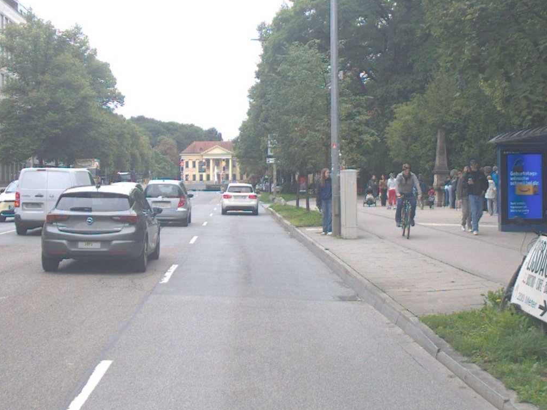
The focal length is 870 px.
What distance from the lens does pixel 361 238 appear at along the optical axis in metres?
20.8

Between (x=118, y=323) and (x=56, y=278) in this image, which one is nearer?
(x=118, y=323)

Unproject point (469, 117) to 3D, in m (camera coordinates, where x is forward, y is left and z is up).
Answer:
(47.79, -10.75, 4.58)

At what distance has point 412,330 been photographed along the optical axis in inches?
372

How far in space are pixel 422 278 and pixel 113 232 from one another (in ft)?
16.2

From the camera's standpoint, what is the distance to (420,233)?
21398 millimetres

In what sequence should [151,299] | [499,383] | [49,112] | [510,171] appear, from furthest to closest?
[49,112] > [510,171] > [151,299] > [499,383]

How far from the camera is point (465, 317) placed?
29.7ft

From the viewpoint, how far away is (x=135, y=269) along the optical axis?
14.3 m

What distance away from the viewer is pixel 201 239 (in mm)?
22856

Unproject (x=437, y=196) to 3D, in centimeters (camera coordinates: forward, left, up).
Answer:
(4832, -908, 43)

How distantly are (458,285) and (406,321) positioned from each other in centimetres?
209

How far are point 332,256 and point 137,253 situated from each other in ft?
14.8

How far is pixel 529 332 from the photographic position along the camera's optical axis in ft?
25.5

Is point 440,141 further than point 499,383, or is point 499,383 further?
point 440,141

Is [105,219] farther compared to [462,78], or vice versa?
[105,219]

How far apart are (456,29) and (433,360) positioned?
2.86 metres

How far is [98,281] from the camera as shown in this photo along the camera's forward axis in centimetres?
1323

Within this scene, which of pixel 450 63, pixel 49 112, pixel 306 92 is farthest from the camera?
pixel 49 112

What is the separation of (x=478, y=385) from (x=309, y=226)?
19.2 m

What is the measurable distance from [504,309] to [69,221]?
7813 millimetres

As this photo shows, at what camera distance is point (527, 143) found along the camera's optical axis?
919 inches

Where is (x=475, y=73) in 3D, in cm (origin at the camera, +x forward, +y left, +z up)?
(806, -187, 116)
